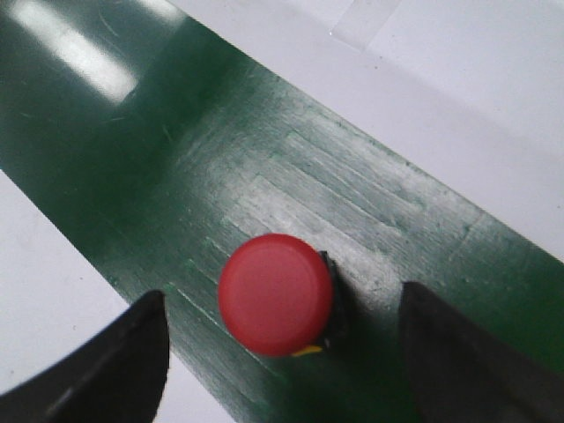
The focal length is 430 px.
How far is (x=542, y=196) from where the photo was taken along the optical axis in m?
0.26

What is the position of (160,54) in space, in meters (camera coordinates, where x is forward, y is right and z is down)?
(0.256, -0.073, -0.088)

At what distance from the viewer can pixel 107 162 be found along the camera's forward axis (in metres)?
0.24

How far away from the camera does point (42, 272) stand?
0.32 m

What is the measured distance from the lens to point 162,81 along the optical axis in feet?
0.82

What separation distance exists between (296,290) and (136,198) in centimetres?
13.8

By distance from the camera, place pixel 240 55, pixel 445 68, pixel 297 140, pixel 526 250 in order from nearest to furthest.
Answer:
1. pixel 526 250
2. pixel 297 140
3. pixel 240 55
4. pixel 445 68

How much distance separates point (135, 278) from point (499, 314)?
0.17 m

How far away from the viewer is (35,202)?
0.25 m

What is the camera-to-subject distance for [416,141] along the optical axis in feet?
0.92

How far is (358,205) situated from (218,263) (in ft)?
0.25

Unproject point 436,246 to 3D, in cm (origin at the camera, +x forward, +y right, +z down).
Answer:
(19.6, 6.9, 2.0)

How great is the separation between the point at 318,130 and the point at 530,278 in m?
0.12

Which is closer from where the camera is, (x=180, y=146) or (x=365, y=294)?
(x=365, y=294)

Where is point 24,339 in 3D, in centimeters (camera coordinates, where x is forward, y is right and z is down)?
(31.0, -18.5, 9.8)

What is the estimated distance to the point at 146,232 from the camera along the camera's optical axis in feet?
0.75

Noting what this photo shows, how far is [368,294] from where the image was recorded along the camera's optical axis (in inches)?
7.80

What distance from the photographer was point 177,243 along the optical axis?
224 mm

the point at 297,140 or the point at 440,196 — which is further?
the point at 297,140

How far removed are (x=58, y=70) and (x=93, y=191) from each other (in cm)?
8.7

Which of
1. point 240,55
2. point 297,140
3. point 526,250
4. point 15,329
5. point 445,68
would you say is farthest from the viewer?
point 15,329

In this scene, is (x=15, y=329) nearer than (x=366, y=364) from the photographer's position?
No
